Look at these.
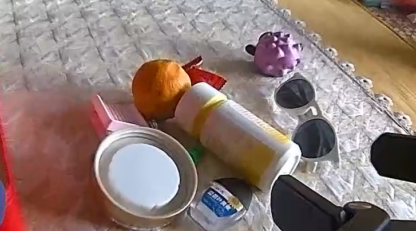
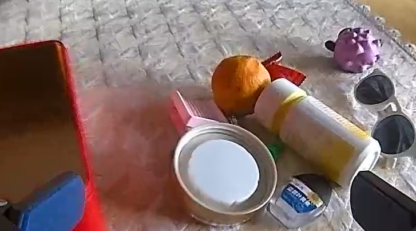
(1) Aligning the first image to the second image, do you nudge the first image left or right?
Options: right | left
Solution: right
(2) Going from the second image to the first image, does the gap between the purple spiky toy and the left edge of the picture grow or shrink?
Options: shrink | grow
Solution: shrink
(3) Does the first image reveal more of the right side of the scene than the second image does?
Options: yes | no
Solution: yes
